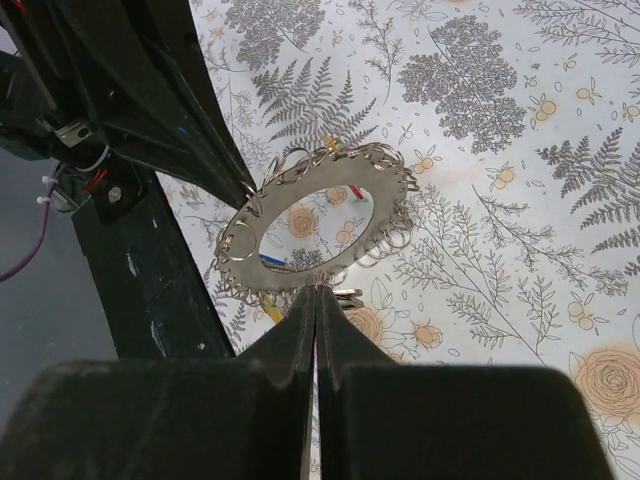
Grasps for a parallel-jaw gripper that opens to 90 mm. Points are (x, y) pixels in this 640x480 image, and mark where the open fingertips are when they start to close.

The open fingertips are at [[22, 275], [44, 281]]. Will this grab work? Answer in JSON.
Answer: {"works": true}

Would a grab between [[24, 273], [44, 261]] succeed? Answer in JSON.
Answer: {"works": true}

